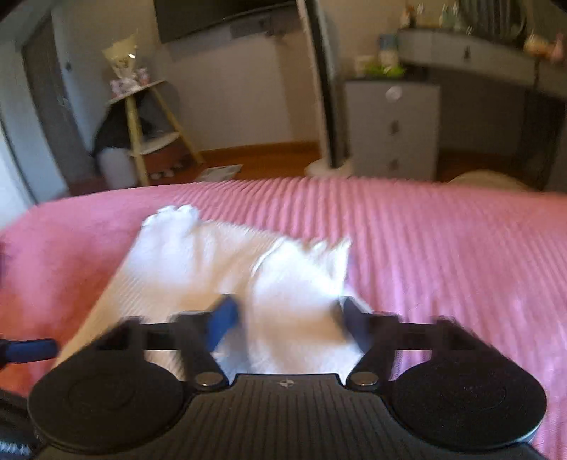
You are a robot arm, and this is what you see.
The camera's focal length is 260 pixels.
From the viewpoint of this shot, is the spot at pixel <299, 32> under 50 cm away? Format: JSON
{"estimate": false}

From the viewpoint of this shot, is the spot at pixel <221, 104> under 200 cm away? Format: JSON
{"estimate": true}

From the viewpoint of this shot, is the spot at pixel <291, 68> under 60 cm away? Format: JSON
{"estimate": false}

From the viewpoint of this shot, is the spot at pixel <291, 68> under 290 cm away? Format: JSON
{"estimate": true}

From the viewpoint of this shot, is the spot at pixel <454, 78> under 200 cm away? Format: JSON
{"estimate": true}

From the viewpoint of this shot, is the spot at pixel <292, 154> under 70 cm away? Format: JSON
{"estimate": false}

